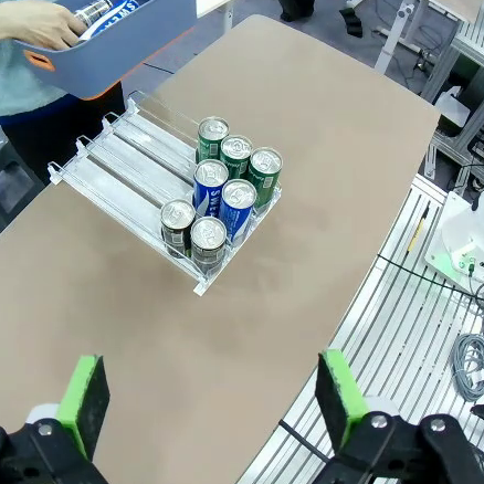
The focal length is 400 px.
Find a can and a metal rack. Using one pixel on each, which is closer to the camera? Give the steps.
Can: pixel (212, 172), depth ~ 59.8 cm
Metal rack: pixel (136, 167), depth ~ 76.0 cm
Depths: 59.8 < 76.0
Closer to the camera: can
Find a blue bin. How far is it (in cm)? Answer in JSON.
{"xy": [90, 67], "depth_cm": 53.3}
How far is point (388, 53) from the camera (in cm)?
167.7
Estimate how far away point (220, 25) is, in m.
2.395
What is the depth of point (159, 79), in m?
2.135
